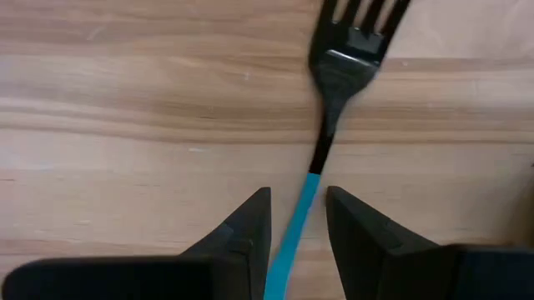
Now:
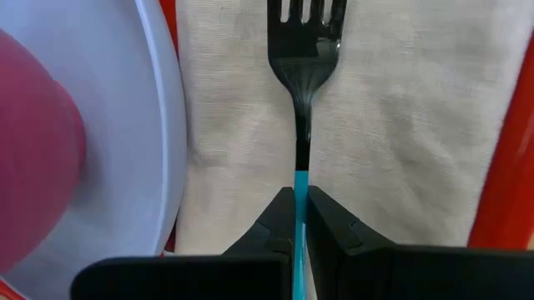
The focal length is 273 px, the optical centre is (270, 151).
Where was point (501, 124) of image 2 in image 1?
out of view
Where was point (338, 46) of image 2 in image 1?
moved
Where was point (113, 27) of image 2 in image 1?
out of view
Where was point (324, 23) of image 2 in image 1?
moved
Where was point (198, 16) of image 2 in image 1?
out of view
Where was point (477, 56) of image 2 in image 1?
out of view
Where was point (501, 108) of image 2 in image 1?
out of view
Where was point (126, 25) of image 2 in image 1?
out of view
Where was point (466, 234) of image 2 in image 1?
out of view
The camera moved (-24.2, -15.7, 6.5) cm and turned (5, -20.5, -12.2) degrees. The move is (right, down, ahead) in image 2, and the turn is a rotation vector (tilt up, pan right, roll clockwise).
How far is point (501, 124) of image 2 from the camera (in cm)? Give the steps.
Match in image 1: out of view, so can't triangulate
Estimated depth ~ 7.5 cm
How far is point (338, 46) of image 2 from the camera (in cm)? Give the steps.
Match in image 1: it moved, so can't triangulate
Estimated depth ~ 9.1 cm
